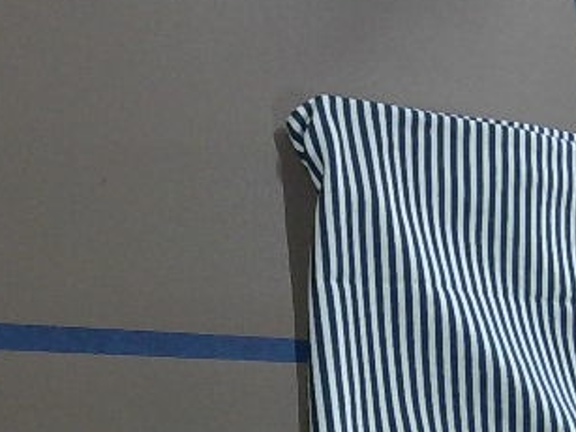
Relative to the camera, the spot at pixel (481, 77) sits at a depth of 44.6 cm.
Comparing the spot at pixel (318, 344) with the spot at pixel (393, 14), the object at greater depth is the spot at pixel (393, 14).
Comparing the spot at pixel (119, 370) with the spot at pixel (331, 113), the nearer to the camera is the spot at pixel (119, 370).
From the lens, the spot at pixel (130, 256) is about 34.6 cm away.
From where the picture was taken, the spot at pixel (162, 25) is about 39.0 cm away.
